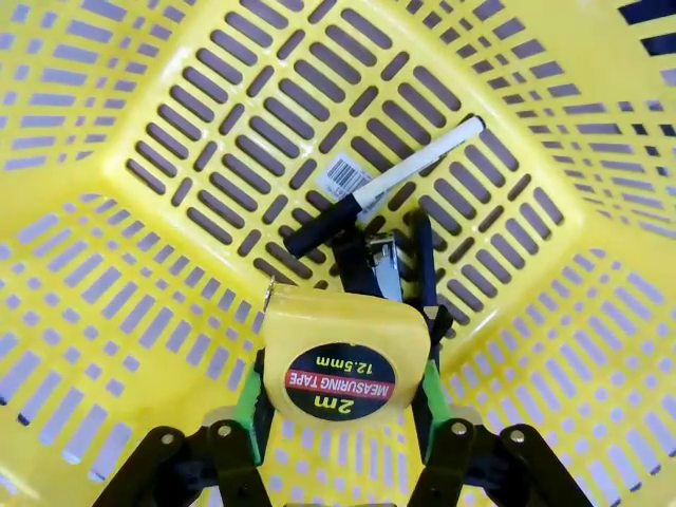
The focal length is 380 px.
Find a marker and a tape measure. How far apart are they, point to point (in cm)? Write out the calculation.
Marker: pixel (341, 213), depth: about 21.1 cm
Tape measure: pixel (345, 354), depth: about 11.6 cm
Difference across the image: about 5.5 cm
Depth difference = 21.1 - 11.6 = 9.5 cm
Distance = sqrt(difference across the image^2 + depth difference^2) = sqrt(5.5^2 + 9.5^2) = 11.0 cm
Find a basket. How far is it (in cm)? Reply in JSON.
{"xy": [172, 129], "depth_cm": 20.8}
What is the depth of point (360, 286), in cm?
21.4
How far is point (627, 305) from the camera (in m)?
0.171
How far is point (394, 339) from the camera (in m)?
0.115
